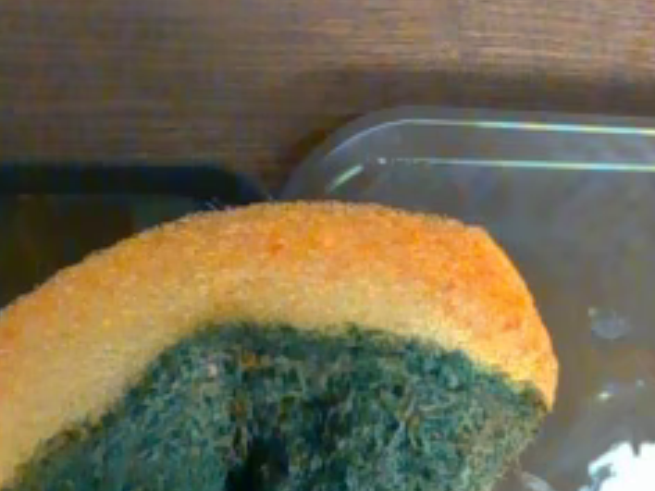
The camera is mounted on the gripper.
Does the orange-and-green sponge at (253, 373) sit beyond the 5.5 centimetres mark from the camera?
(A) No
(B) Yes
(B) Yes
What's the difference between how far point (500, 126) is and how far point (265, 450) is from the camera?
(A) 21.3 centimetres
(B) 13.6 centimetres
(A) 21.3 centimetres
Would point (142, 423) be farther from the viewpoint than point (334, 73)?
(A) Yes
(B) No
(B) No
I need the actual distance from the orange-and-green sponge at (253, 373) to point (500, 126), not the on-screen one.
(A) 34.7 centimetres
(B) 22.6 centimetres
(B) 22.6 centimetres
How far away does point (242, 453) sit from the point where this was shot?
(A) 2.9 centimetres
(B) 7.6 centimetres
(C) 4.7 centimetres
(B) 7.6 centimetres
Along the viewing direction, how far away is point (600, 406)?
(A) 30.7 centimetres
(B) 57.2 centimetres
(A) 30.7 centimetres
